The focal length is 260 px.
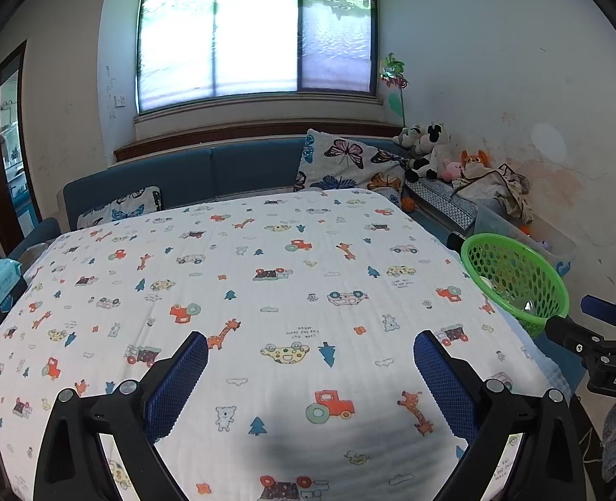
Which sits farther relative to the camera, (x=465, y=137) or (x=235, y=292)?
(x=465, y=137)

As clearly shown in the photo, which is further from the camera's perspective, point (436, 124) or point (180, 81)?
point (180, 81)

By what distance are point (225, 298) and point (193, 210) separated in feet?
1.142

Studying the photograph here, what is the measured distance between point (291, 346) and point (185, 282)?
0.197m

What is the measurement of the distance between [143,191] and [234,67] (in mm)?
1255

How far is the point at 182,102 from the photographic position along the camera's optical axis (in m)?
1.621

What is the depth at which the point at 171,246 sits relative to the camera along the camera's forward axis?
44.0cm

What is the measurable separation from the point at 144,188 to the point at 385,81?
1.565 m

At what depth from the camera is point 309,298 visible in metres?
0.327

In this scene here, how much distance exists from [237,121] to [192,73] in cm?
60.6

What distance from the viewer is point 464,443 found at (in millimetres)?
152

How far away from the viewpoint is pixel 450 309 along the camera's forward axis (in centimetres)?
30.2

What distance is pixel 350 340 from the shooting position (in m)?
0.269

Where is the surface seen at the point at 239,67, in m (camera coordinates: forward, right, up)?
(1.608, -0.541, 1.461)

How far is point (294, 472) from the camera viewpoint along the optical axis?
148 millimetres

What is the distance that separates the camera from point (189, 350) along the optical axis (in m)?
0.089

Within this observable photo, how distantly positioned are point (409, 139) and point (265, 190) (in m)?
0.899

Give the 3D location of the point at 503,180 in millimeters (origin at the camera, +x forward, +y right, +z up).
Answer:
(837, 843, 313)

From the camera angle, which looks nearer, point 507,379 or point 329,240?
point 507,379

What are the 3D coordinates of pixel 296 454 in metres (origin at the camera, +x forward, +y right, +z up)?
(0.162, -0.010, -0.168)

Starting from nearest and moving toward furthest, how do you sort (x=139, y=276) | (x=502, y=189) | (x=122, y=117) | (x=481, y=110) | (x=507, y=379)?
(x=507, y=379)
(x=139, y=276)
(x=502, y=189)
(x=481, y=110)
(x=122, y=117)

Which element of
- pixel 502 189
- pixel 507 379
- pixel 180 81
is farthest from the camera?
pixel 180 81

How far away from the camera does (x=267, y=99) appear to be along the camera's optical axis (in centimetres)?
171.9
